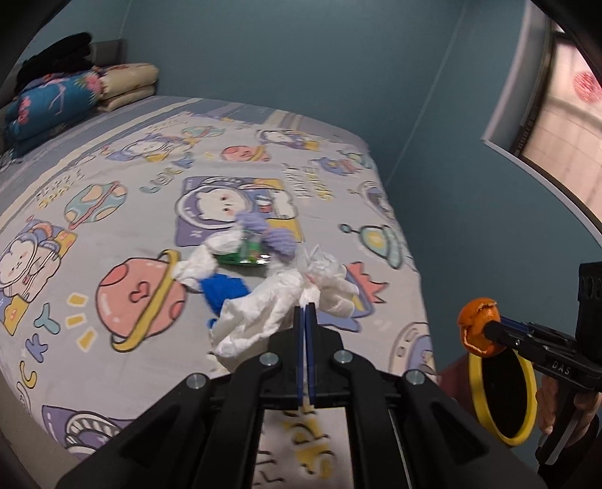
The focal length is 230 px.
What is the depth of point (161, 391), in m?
0.194
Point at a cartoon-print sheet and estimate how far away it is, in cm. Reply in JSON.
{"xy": [176, 162], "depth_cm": 55.2}
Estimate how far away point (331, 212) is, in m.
0.559
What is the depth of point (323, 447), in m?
0.198
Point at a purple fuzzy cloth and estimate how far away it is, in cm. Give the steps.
Pixel: (278, 238)
Endpoints: (236, 215), (296, 248)
Size in pixels = √((296 − 236)² + (248 − 215)²) = 68 px
Actual size ≈ 12.4 cm
Distance = focal length × actual size ÷ size in pixels = 230 × 12.4 ÷ 68 = 41.9 cm
